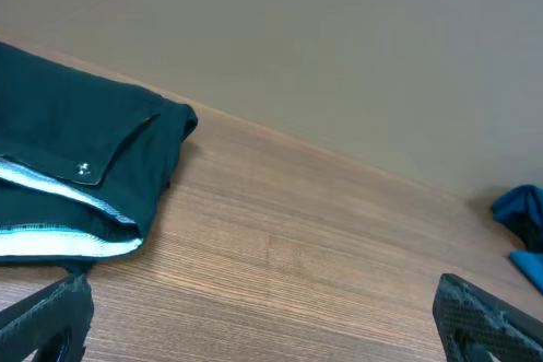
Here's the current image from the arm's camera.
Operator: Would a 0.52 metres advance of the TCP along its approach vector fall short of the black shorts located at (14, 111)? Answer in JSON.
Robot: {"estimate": false}
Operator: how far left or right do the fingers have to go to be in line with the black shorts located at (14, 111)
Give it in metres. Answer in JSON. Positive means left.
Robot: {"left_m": 0.229}
